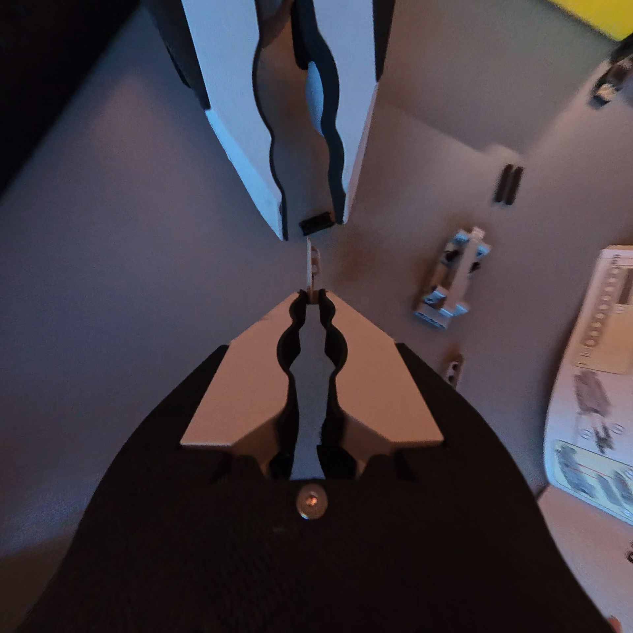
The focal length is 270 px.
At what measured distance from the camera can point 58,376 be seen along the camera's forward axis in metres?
0.148

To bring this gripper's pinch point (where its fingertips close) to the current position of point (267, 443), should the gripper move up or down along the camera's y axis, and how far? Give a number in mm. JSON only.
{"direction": "down", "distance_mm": 46}

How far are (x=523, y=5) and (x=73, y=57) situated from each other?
34.4 cm

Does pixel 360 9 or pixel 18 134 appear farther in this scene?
pixel 18 134

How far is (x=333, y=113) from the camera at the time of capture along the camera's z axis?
12.0 centimetres

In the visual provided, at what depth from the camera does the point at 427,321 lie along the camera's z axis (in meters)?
0.180

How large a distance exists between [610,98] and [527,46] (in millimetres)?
80

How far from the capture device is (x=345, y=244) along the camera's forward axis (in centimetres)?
18.0

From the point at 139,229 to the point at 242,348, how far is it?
125 millimetres

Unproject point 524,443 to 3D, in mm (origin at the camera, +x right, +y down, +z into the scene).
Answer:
(139, 85, 178)

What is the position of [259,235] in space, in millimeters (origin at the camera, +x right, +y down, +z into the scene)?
(-37, -52, 173)

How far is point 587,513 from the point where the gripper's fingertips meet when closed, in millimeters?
205

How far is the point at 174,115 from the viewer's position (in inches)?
6.87

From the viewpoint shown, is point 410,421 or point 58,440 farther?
point 58,440

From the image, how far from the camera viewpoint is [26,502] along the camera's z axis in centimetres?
13.9

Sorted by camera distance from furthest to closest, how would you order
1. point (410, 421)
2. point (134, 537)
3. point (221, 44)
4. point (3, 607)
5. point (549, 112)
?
1. point (549, 112)
2. point (3, 607)
3. point (221, 44)
4. point (410, 421)
5. point (134, 537)

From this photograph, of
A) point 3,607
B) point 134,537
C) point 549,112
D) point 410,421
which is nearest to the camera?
point 134,537

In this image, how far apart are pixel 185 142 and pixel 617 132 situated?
1.125 ft

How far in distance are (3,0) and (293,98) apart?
16.5 centimetres

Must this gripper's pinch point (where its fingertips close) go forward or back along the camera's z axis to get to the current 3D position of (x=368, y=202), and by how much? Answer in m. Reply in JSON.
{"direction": "forward", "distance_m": 0.032}

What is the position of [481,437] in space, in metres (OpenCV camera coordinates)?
(0.040, 0.030, 0.065)

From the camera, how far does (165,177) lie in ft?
0.554

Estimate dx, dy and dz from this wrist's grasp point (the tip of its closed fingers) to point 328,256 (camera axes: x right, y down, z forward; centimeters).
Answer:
(1.0, -2.7, 2.4)

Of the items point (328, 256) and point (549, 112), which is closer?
point (328, 256)

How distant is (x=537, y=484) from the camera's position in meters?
0.176

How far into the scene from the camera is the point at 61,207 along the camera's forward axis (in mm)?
159

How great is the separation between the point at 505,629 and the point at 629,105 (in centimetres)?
37.9
